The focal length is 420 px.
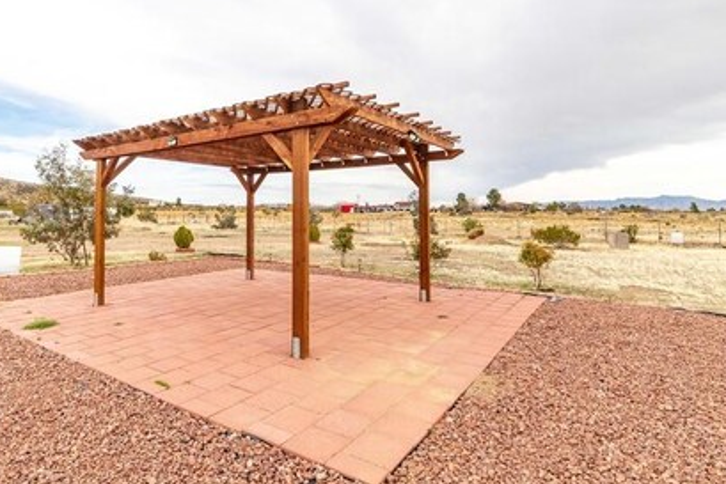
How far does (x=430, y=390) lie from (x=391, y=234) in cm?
2303

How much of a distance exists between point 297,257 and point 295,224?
383 mm

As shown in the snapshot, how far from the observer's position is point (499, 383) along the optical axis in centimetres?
438

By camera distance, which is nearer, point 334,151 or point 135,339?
point 135,339

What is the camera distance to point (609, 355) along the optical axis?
525 centimetres

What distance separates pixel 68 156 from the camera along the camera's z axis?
10.9 metres

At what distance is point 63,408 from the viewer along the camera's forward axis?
3.39 meters

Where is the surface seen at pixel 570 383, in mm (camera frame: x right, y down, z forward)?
(1909, 1290, 4422)

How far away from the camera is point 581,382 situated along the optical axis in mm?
4475

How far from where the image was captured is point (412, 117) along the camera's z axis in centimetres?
590

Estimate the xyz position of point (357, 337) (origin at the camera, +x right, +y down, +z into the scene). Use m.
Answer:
(-0.12, 1.20, 5.68)

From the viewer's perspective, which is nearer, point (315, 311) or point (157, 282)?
point (315, 311)

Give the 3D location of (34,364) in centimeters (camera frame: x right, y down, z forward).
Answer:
(-350, 128, 425)

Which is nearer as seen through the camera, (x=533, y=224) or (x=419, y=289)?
(x=419, y=289)

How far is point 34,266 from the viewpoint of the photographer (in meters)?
11.5

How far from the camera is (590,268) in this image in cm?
1403

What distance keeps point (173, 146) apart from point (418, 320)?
14.7ft

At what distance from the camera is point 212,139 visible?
528 cm

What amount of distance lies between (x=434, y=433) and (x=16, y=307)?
22.9ft

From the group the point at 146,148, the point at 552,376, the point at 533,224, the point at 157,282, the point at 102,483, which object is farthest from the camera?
the point at 533,224

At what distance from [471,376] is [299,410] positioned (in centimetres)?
180

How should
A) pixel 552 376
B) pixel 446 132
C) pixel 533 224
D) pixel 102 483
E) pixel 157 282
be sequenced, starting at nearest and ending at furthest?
pixel 102 483 < pixel 552 376 < pixel 446 132 < pixel 157 282 < pixel 533 224

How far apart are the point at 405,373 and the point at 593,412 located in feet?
5.25
